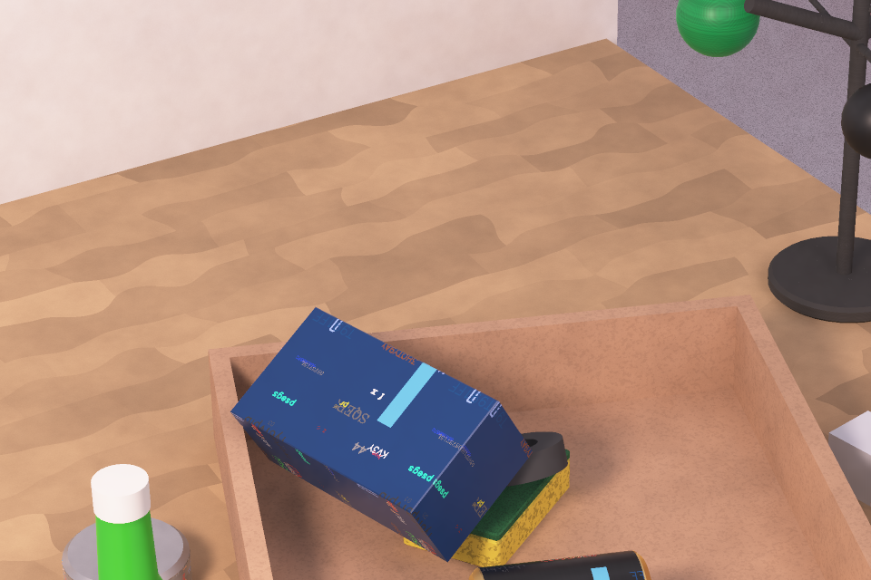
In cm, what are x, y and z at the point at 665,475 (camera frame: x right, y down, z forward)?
(16.3, 13.2, 197.2)

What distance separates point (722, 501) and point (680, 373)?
141 mm

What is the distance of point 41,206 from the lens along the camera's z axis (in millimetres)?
2335

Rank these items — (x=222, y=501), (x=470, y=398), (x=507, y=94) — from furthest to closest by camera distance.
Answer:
(x=507, y=94) > (x=222, y=501) > (x=470, y=398)

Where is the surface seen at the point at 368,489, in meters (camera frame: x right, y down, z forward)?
(-0.043, 0.130, 1.809)

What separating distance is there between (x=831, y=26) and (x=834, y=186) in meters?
1.697

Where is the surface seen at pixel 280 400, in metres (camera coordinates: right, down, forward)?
(-0.105, 0.075, 1.881)

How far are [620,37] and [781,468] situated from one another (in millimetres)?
2262

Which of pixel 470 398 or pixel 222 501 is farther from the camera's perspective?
pixel 222 501

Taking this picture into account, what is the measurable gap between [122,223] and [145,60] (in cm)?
14.6

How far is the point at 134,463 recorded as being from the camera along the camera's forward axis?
2.001 meters

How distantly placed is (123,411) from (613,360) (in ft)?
1.195

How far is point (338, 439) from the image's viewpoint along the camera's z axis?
1.842 m

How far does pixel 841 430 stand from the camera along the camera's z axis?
1949mm

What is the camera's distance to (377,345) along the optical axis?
6.154ft

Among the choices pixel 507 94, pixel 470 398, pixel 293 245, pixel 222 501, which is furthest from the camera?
pixel 507 94

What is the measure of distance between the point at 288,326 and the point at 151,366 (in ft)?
0.380

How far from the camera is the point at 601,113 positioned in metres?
2.464

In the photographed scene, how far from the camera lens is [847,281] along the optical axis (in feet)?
7.149

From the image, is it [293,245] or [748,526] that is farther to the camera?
[293,245]

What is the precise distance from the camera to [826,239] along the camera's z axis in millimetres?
2236

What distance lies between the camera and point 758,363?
1.984m

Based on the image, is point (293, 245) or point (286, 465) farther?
point (293, 245)
